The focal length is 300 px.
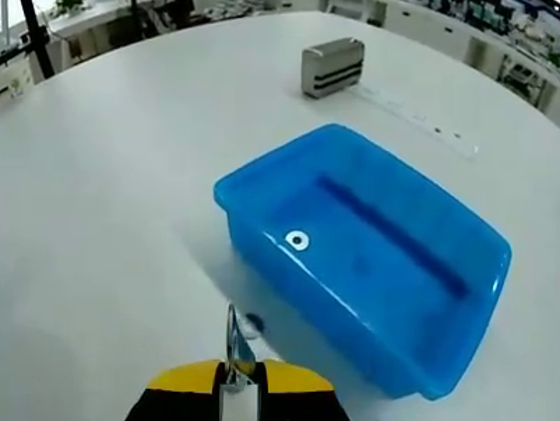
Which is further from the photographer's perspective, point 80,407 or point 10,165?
point 10,165

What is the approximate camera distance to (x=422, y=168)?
27.9cm

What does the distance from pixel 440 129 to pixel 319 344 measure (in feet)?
1.065

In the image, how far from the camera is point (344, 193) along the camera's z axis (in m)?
0.235

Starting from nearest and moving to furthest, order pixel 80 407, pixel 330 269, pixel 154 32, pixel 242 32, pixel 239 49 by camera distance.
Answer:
pixel 80 407
pixel 330 269
pixel 239 49
pixel 242 32
pixel 154 32

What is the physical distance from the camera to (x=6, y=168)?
0.813 feet

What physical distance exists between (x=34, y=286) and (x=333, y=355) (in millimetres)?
215

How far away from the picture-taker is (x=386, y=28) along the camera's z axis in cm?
209.0

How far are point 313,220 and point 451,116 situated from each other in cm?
32.3

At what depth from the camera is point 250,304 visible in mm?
173

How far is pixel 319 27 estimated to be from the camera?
27.01 inches

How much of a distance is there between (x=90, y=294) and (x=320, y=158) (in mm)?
195

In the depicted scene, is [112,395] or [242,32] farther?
[242,32]

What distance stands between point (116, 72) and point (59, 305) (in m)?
0.454

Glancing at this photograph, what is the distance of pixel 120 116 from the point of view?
0.319 metres

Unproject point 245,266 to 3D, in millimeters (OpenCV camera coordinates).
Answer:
(-23, 37, 191)

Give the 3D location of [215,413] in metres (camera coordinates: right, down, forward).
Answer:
(-0.015, 0.055, 0.065)

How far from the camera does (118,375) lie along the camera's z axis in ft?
0.430

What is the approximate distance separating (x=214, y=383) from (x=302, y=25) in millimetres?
828

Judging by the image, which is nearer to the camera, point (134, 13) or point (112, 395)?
point (112, 395)

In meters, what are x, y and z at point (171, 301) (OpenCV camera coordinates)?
(-0.067, 0.057, 0.169)

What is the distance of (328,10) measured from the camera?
7.751 feet

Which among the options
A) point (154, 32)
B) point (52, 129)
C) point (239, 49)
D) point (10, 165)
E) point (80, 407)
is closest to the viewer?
point (80, 407)
